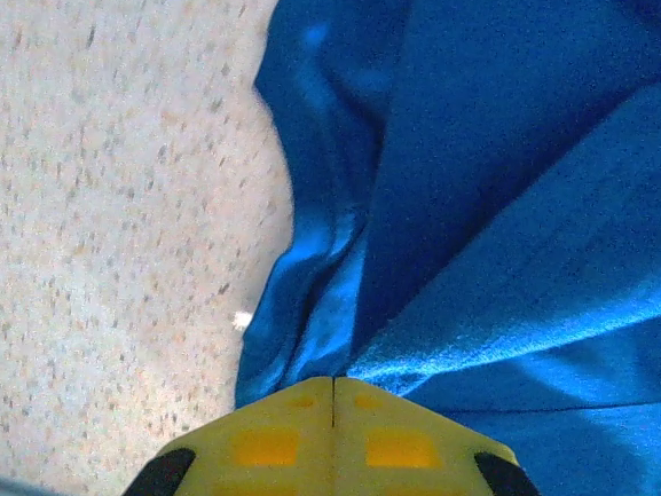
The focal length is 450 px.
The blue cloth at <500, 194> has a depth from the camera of 0.163m.
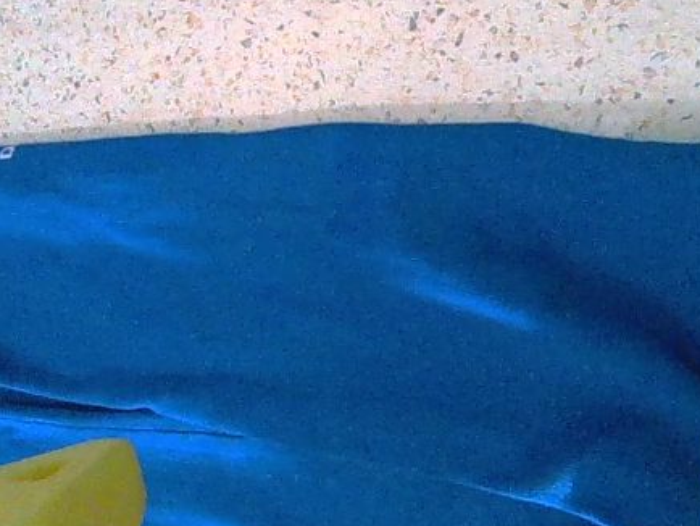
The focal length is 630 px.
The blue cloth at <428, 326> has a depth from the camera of 0.200m.
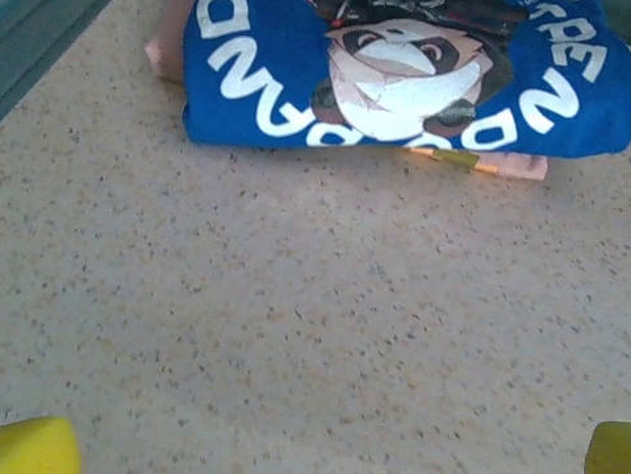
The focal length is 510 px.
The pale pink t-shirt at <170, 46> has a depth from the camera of 0.290m.
